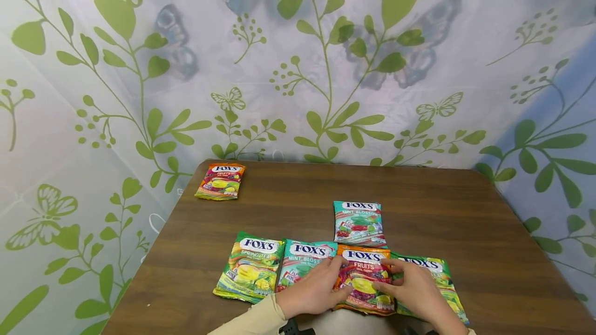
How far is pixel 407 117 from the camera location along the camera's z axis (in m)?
0.618

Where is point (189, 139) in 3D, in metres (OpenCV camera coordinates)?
(-0.360, -0.109, 0.749)

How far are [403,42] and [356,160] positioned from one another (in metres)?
0.412

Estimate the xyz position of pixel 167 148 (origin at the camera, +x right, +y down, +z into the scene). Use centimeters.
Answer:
(-41.1, -7.0, 70.9)

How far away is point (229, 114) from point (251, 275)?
1.758 feet

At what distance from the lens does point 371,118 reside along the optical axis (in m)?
0.637

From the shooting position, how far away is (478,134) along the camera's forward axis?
0.655 meters

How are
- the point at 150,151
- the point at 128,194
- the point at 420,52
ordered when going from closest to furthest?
the point at 420,52
the point at 128,194
the point at 150,151

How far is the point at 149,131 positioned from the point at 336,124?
0.565 m

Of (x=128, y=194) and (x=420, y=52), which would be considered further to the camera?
(x=128, y=194)

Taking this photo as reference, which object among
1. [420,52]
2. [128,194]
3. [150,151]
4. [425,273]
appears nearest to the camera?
[425,273]

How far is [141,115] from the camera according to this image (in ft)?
1.991

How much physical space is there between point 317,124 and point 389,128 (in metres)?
0.213

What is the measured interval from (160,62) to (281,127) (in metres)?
0.380

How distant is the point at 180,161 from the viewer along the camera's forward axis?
0.775m

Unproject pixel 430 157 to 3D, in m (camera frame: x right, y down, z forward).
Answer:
(0.475, -0.042, 0.761)

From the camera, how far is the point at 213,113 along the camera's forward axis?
0.743 m

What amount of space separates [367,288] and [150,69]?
0.778 metres

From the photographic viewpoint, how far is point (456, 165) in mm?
774

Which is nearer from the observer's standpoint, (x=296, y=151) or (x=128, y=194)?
(x=128, y=194)

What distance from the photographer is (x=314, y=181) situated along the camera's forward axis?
0.738m

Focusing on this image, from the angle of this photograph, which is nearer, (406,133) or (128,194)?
(128,194)

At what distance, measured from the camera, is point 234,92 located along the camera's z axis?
2.114 feet
